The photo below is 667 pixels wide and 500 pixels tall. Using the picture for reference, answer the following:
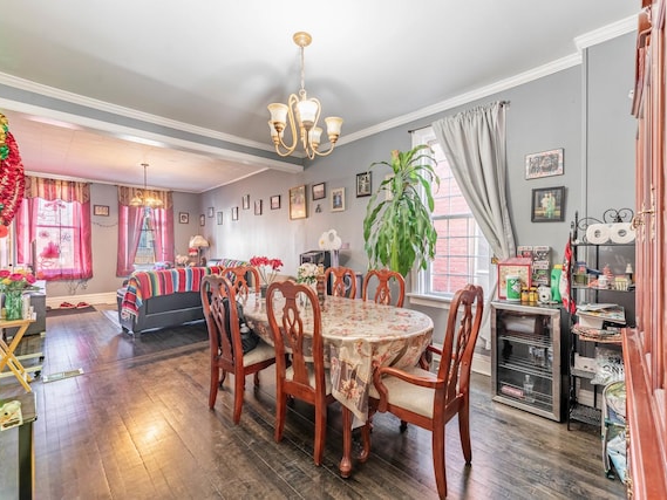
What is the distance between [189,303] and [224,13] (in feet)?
12.5

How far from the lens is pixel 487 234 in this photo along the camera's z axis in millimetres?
3031

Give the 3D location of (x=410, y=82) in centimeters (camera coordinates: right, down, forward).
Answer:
(71, -153, 306)

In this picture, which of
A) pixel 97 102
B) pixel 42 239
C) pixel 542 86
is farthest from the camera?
pixel 42 239

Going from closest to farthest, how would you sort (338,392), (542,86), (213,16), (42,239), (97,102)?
(338,392) → (213,16) → (542,86) → (97,102) → (42,239)

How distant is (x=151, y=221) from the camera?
8042 mm

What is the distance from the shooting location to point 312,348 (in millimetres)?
1876

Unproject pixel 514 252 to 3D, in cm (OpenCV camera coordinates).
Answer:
(158, 2, 290)

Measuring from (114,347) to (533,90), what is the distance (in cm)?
516

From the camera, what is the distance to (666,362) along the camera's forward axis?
1.94 feet

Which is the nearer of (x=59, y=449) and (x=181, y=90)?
(x=59, y=449)

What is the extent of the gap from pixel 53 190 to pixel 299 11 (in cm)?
712

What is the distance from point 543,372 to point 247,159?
423 centimetres

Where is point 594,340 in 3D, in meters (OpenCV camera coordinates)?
(1.63, 0.56, 2.05)

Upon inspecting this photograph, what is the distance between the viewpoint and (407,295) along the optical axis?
12.6 ft

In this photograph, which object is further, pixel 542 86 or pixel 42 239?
pixel 42 239

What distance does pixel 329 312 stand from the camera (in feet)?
7.94

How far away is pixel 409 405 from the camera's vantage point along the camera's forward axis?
1.69 meters

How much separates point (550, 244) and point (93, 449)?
139 inches

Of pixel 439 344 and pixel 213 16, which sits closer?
pixel 213 16

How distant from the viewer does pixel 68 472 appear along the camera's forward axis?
186 cm

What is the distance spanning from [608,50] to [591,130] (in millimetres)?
541

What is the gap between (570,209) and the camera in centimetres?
263
